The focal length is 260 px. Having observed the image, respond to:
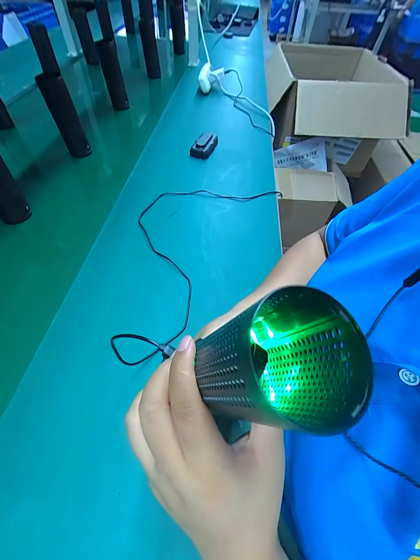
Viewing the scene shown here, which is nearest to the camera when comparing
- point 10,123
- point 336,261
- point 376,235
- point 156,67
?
point 376,235

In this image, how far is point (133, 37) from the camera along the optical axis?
1401mm

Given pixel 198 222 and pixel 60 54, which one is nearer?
pixel 198 222

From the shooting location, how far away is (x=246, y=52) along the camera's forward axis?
119.0 cm

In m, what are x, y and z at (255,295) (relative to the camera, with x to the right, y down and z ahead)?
(0.060, 0.020, 0.335)

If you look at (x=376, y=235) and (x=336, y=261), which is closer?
(x=376, y=235)

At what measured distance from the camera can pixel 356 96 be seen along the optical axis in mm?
882

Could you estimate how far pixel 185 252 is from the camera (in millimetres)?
454

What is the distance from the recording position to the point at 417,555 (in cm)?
12.7

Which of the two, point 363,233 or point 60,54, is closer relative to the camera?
point 363,233

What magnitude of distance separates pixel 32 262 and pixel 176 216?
324 millimetres

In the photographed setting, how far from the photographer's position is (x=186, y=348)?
159mm

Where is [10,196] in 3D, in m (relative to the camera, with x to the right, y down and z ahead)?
(-0.373, -0.155, 0.476)

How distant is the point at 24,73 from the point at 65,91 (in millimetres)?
521

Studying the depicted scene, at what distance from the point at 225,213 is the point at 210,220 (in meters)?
0.04

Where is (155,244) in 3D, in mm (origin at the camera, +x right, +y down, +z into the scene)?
(-100, -65, 466)

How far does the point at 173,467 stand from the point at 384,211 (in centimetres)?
27.5

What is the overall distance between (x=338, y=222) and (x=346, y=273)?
0.14m

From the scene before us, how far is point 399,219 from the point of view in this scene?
214 mm

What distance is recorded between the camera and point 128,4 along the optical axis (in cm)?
138.0

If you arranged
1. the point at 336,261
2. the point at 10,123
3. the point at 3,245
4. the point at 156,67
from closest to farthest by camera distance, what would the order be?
the point at 336,261
the point at 3,245
the point at 10,123
the point at 156,67

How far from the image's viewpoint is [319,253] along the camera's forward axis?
0.37m
